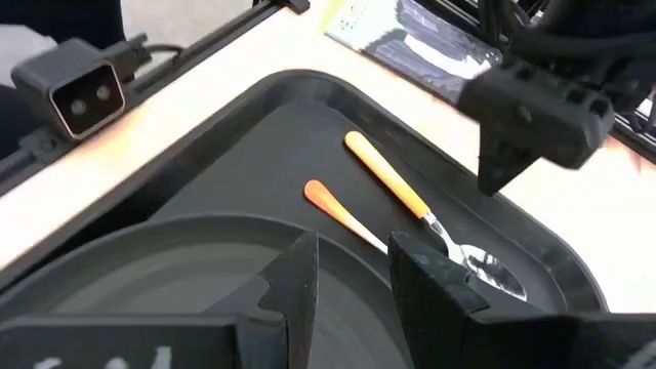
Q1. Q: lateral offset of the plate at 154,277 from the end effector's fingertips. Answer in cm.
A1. 10.8 cm left

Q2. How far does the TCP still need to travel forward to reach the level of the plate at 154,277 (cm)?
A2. 6.2 cm

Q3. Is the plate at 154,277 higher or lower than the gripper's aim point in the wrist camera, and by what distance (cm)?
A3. 5.8 cm down

